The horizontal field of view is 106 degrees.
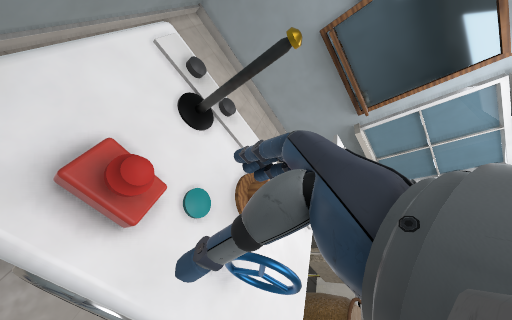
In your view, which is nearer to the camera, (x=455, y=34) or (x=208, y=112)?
(x=208, y=112)

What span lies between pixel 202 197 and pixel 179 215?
2.45 inches

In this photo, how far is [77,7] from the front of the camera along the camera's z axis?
3.284 ft

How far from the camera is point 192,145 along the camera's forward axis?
1.632 ft

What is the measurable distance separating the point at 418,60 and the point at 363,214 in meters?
2.386

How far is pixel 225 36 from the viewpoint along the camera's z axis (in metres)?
2.154

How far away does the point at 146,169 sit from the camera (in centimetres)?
27.6

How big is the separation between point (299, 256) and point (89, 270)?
62.7cm

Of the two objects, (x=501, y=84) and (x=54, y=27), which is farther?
(x=501, y=84)

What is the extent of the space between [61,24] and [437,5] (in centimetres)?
251.6

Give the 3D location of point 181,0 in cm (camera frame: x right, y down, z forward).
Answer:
(-65.3, -139.7, 169.7)

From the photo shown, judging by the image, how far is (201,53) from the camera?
6.397 feet

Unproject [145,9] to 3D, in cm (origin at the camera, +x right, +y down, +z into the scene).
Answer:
(-81.9, -111.5, 143.6)

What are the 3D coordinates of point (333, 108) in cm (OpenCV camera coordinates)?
(92.1, -61.2, 230.3)

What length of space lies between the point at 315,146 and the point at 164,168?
0.402 meters

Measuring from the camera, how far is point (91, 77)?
14.40 inches

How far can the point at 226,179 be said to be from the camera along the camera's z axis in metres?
0.553

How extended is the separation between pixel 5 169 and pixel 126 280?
0.751 feet

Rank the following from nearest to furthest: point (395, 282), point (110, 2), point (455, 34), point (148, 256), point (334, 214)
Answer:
1. point (395, 282)
2. point (334, 214)
3. point (148, 256)
4. point (110, 2)
5. point (455, 34)

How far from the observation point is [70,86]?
1.105ft

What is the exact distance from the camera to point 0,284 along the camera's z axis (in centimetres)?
70.9

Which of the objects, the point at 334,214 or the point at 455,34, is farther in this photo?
the point at 455,34

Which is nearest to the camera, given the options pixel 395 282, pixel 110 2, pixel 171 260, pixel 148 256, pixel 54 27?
pixel 395 282
